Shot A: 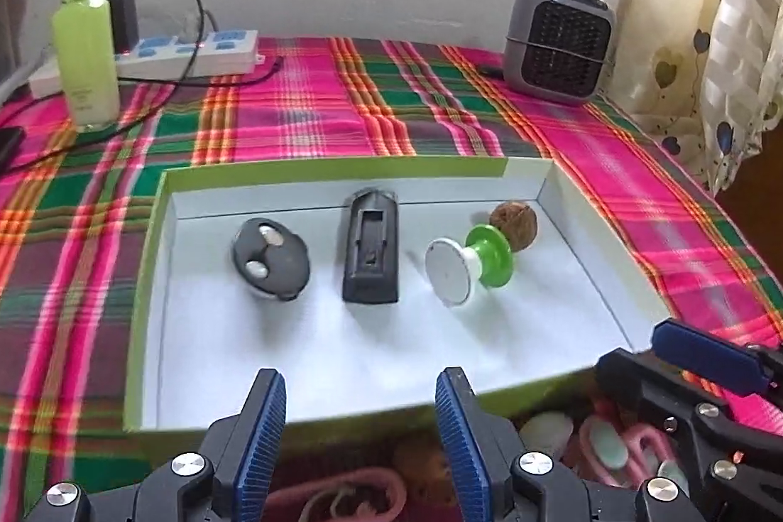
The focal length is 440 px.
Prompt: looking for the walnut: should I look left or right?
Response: right

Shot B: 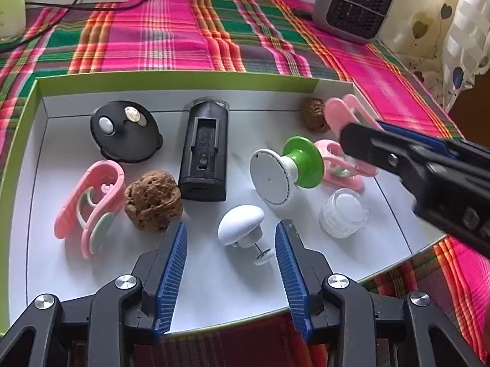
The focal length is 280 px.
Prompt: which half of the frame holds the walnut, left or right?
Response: left

